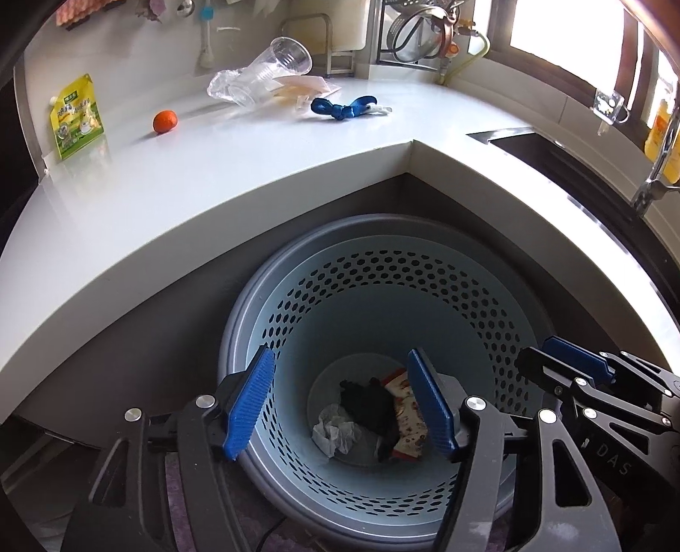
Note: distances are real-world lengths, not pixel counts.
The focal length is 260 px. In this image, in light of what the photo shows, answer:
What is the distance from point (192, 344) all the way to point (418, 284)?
0.775 ft

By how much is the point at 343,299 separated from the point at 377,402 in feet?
0.568

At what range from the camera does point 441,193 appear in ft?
0.739

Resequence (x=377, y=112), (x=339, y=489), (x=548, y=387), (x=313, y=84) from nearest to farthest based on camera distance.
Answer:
(x=548, y=387)
(x=339, y=489)
(x=313, y=84)
(x=377, y=112)

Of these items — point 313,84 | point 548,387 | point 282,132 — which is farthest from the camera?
point 313,84

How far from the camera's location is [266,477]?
106mm

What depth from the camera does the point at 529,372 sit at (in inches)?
4.61

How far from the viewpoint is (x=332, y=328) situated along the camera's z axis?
322 millimetres

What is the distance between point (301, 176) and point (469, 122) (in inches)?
11.74

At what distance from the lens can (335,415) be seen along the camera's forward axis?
1.113 ft

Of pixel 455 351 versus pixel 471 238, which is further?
pixel 455 351

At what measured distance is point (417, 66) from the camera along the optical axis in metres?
0.470

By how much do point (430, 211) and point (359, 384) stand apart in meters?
0.269

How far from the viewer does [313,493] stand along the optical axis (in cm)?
12.2

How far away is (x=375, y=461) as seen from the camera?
298 millimetres

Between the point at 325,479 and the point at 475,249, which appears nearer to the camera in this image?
the point at 325,479

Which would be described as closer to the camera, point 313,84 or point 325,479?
point 325,479

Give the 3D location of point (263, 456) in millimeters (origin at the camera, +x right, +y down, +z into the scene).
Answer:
(-43, 102, 118)

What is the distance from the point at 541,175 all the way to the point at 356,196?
0.700ft

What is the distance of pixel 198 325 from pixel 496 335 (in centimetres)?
28.0

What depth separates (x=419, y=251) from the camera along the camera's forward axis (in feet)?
0.829

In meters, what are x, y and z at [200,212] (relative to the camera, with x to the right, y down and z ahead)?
(-0.078, -0.036, 0.130)

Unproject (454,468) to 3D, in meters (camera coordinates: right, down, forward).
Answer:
(0.116, 0.193, 0.193)
